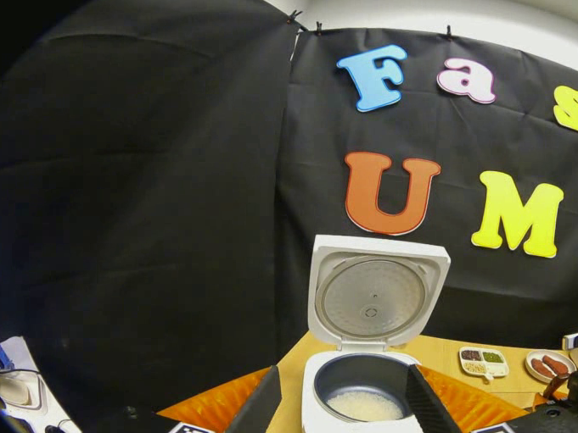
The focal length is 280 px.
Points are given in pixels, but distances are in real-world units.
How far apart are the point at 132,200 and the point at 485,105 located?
1.19 metres

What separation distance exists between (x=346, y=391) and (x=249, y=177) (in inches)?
30.78

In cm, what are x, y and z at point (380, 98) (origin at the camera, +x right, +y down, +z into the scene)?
(31.6, -52.7, 90.7)

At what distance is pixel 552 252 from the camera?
0.59 metres

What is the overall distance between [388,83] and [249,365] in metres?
1.39

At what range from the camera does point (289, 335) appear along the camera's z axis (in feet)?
3.41

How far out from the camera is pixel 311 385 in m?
0.36

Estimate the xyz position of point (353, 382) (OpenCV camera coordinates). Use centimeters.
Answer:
(11.7, 39.3, 45.3)

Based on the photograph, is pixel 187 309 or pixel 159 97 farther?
pixel 187 309

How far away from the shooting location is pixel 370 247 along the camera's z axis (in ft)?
1.36

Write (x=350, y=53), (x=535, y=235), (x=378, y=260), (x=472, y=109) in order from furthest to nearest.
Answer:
1. (x=350, y=53)
2. (x=472, y=109)
3. (x=535, y=235)
4. (x=378, y=260)

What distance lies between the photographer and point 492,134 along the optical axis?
720mm

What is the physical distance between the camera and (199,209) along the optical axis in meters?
0.81

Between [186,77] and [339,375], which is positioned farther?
[186,77]

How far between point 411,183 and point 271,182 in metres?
0.50

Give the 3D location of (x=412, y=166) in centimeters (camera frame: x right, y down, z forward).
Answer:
(41.8, -21.0, 85.7)

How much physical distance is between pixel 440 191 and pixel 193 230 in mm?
816

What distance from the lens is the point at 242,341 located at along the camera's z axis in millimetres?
921

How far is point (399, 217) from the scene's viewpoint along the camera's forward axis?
87.9 cm

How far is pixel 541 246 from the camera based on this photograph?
24.15 inches

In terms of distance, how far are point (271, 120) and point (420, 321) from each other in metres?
0.89

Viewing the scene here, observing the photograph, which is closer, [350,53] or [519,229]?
[519,229]

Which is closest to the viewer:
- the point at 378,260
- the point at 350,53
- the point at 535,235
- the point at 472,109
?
the point at 378,260
